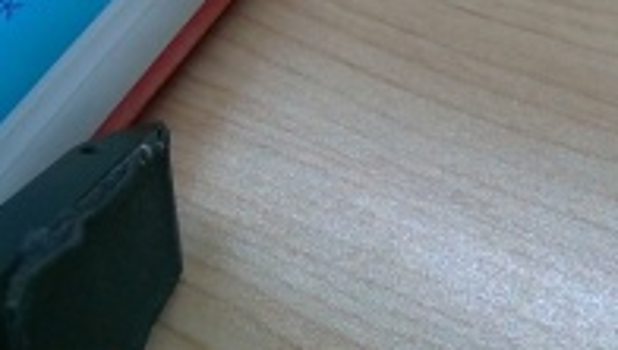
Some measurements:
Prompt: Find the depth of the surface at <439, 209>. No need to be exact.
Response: Its depth is about 4 in.

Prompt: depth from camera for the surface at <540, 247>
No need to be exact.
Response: It's about 4 in away.

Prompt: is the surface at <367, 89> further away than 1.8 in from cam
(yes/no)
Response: Yes

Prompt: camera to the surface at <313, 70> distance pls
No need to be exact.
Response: The surface at <313, 70> sits about 5 in away.

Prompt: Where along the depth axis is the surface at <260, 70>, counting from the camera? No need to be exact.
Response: The camera is 5 in from the surface at <260, 70>.

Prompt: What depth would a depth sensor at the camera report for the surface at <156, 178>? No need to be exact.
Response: Maybe 3 in.

